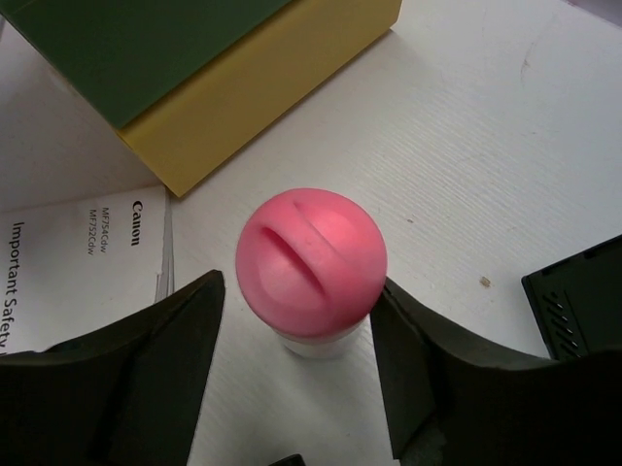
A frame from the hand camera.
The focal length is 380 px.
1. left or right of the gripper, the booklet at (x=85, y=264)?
left
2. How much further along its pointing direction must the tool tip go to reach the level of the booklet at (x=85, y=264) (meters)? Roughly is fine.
about 0.05 m
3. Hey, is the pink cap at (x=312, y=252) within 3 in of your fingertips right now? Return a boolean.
true
